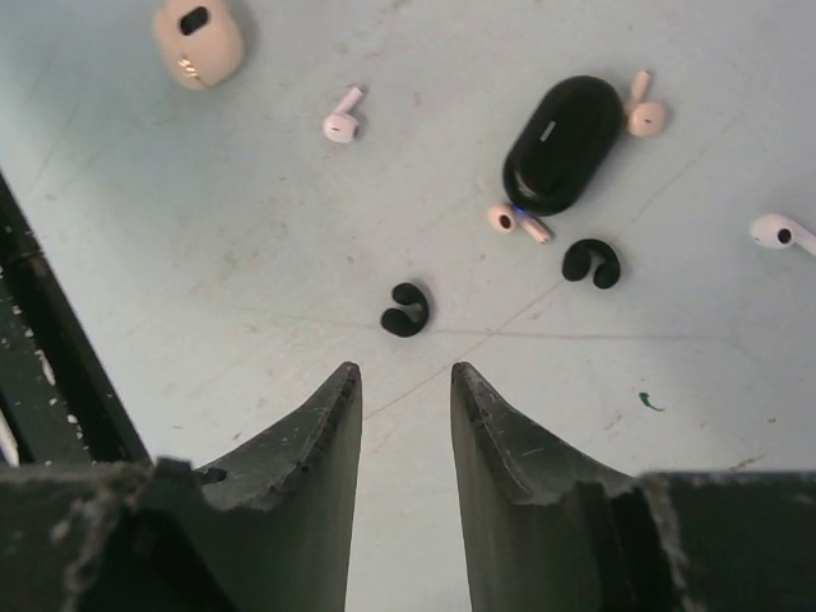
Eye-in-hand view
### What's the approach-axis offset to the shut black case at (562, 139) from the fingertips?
around 5.1 inches

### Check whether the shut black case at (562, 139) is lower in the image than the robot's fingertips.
no

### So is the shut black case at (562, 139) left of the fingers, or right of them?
right

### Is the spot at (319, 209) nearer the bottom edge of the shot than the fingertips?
no

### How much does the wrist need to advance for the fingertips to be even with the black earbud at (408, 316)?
around 3.5 inches

